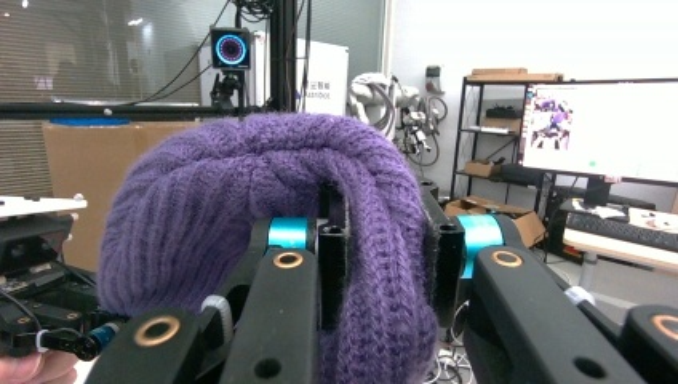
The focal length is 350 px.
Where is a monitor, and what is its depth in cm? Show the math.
Location: (598, 133)
Edge pixels: (598, 80), (598, 204)
Size in the image = 204 - 80 = 124 px
True size ≈ 48.0 cm
Distance from the camera = focal length * true size / size in the image = 350 * 48.0 / 124 = 135.5 cm
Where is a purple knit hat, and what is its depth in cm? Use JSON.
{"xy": [235, 172], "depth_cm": 9.9}
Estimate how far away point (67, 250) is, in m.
1.581
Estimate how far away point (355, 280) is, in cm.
8.3
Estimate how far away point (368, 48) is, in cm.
308.8
